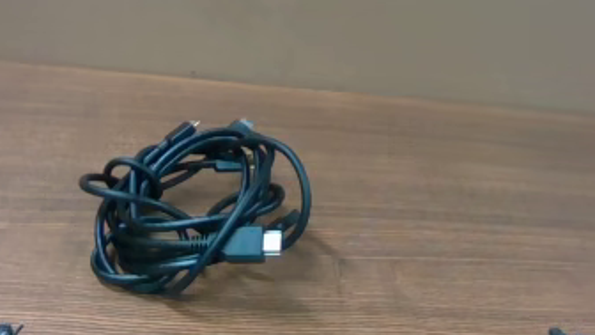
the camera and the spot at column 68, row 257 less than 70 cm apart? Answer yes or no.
yes
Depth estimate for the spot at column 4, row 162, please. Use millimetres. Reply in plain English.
The camera is separated from the spot at column 4, row 162 by 432 mm.
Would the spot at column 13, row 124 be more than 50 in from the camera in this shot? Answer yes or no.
no
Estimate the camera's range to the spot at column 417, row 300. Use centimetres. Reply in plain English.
The z-distance from the camera to the spot at column 417, row 300 is 36.0 cm.
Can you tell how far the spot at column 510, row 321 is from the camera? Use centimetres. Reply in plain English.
Relative to the camera, the spot at column 510, row 321 sits at a depth of 35.3 cm.
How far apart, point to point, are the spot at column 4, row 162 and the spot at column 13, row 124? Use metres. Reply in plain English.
The direct distance between the spot at column 4, row 162 and the spot at column 13, row 124 works out to 0.062 m.
